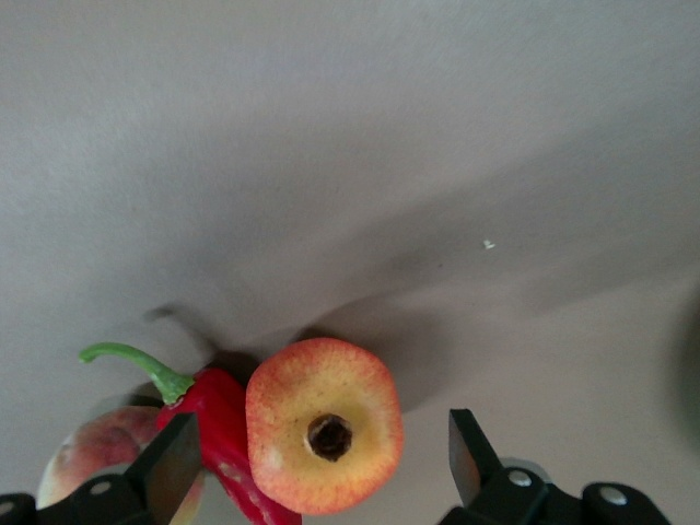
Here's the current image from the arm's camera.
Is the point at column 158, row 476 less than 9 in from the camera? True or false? True
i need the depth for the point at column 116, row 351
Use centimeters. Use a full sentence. The point at column 116, row 351 lies at roughly 20.7 cm from the camera.
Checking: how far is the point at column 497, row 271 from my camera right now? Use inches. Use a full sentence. In camera coordinates, the point at column 497, row 271 has a depth of 8.2 in.
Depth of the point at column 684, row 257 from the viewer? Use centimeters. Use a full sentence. Along the camera's viewing axis, the point at column 684, row 257 is 20.2 cm out.
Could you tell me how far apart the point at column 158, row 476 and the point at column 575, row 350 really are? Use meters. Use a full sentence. The distance separating the point at column 158, row 476 and the point at column 575, row 350 is roughly 0.205 m.
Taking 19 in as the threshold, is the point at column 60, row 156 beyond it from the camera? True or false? False
